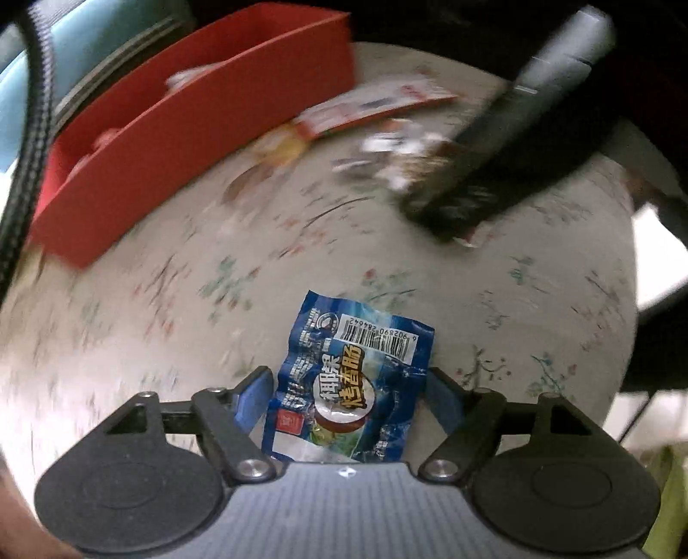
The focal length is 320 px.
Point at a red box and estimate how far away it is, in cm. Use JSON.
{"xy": [287, 57], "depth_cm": 17.6}
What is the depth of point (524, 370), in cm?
15.4
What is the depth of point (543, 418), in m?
0.077
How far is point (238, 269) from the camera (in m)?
0.188
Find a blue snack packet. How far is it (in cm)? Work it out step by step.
Position in the image: (354, 367)
Edges: (279, 369), (414, 407)
Size in pixels = sqrt((414 - 279)^2 + (407 - 369)^2) = 140 px
Physical size: about 6.3 cm
Distance = focal length * physical size / size in pixels = 320 * 6.3 / 140 = 14.4 cm
